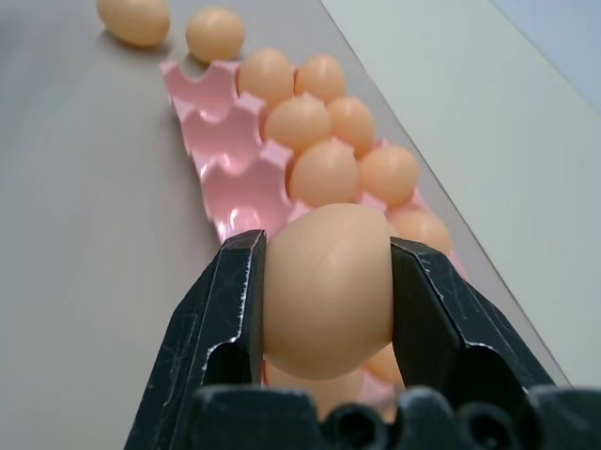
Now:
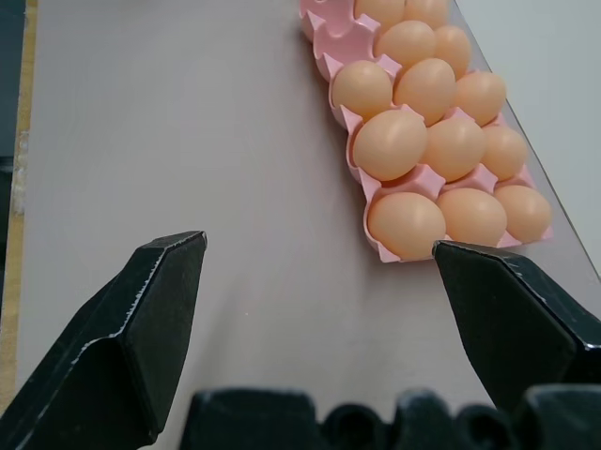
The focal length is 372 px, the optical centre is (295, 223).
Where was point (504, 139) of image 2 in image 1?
[423, 228]
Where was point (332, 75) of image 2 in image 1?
[204, 178]
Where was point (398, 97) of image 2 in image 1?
[292, 187]
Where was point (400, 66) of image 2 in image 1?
[290, 152]
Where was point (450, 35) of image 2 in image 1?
[347, 108]
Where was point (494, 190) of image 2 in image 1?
hidden
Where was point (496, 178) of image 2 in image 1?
hidden
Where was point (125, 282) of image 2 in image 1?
on the gripper
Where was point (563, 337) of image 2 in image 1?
on the gripper
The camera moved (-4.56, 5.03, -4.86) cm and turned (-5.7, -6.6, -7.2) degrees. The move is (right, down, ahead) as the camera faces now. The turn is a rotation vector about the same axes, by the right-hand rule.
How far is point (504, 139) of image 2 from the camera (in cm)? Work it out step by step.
In image 1: (423, 228)
Lens distortion: small
Without the rotation = (423, 228) rotated by (5.7, 6.6, 7.2) degrees = (474, 210)
Disparity in y = 210 − 139 = 71 px
Pixels from centre = 210 − 223 = -13 px
Depth = (focal length × move down − pixels from centre × move ahead) ÷ disparity = (372 × 5.03 − (-13) × (-4.86)) ÷ 71 = (1871.16 − 63.18) ÷ 71 = 1807.98 ÷ 71 = 25.5 cm
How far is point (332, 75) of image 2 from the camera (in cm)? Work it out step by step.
In image 1: (204, 178)
Lens distortion: small
Without the rotation = (204, 178) rotated by (5.7, 6.6, 7.2) degrees = (256, 133)
Disparity in x = 256 − 332 = -76 px
Pixels from centre = 256 − 295 = -39 px
Depth = (focal length × move right − pixels from centre × move ahead) ÷ disparity = (372 × (-4.56) − (-39) × (-4.86)) ÷ (-76) = (-1696.32 − 189.54) ÷ (-76) = -1885.86 ÷ (-76) = 24.8 cm
